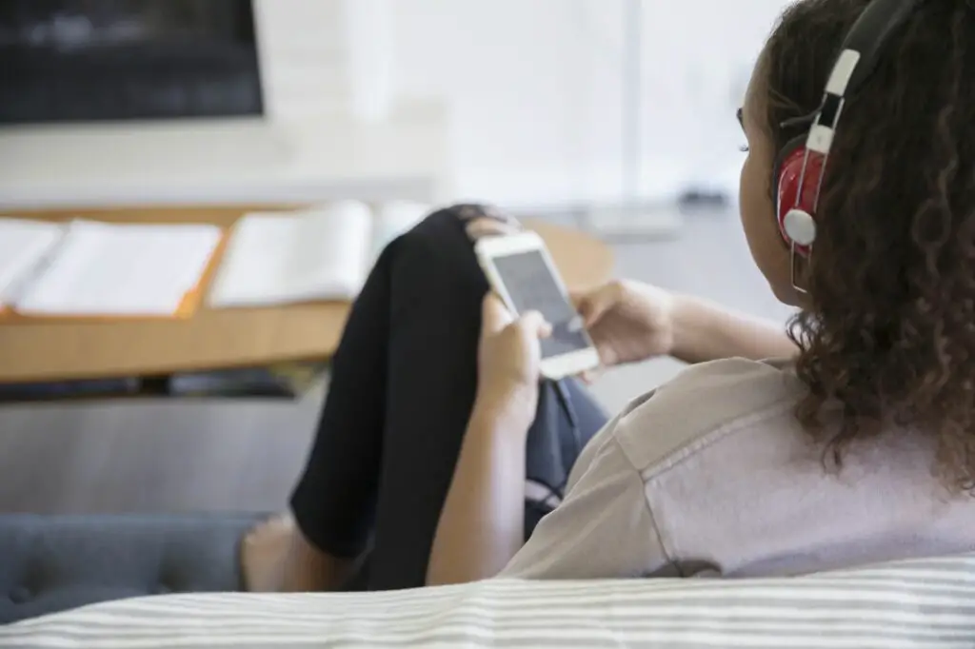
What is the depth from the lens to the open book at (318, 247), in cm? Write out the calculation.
Edges: (210, 305), (428, 208)
Physical size across the line of sight ~ 26.1 cm
Apparent size = sqrt((428 - 210)**2 + (305 - 208)**2) = 239 px
Focal length ~ 2360 px
Depth = focal length * physical size / apparent size = 2360 * 26.1 / 239 = 257.7 cm
